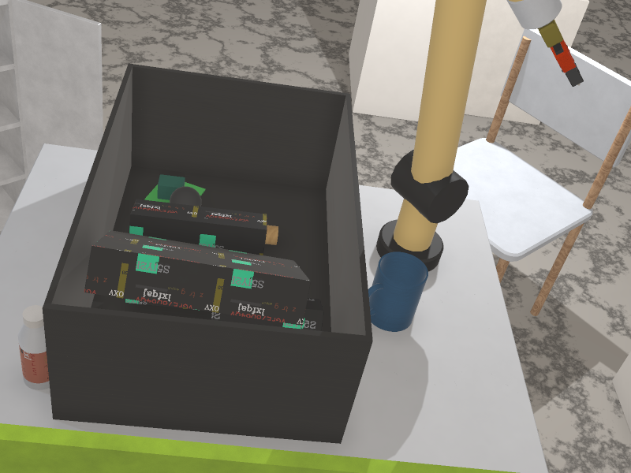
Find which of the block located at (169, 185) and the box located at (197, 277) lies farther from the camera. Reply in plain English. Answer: The block is further.
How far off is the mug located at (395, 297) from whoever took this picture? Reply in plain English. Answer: I'd estimate 124 centimeters.
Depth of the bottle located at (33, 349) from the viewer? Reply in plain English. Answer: Close to 104 centimeters.
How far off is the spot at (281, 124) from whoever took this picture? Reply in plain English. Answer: The spot at (281, 124) sits about 145 centimeters away.
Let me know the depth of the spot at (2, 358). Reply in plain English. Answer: Around 113 centimeters.
